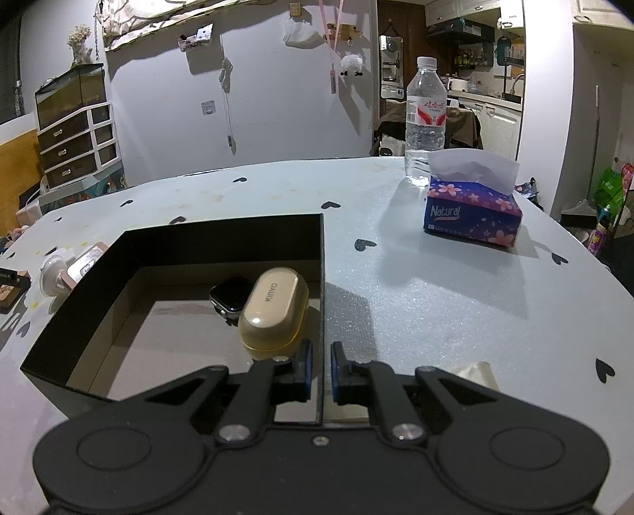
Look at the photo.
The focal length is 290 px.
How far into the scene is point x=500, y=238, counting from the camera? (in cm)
~29.9 centimetres.
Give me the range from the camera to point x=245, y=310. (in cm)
~19.1 centimetres.
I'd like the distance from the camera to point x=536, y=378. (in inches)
~6.7 inches.
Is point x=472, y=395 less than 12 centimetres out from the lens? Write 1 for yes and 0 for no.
1
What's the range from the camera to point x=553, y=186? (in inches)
~47.6 inches.
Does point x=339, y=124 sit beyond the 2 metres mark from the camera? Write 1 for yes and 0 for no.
0
